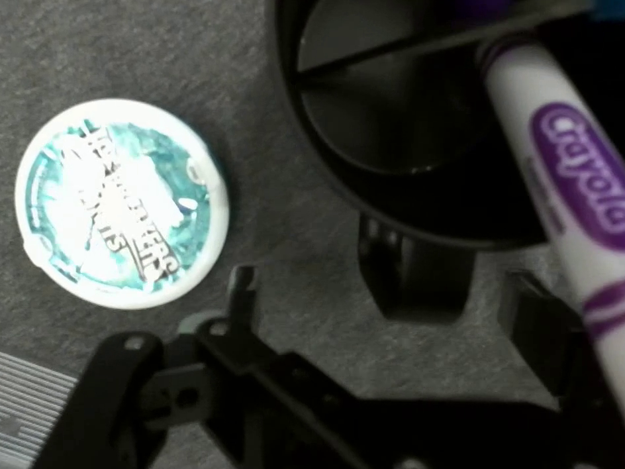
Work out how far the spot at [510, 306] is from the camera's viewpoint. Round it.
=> 16 cm
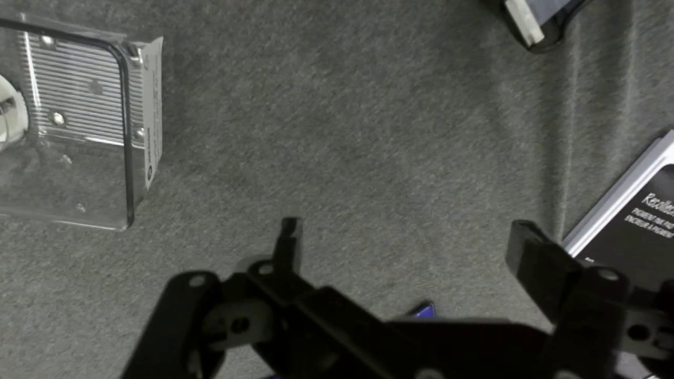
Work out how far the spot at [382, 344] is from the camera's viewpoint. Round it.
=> 8 cm
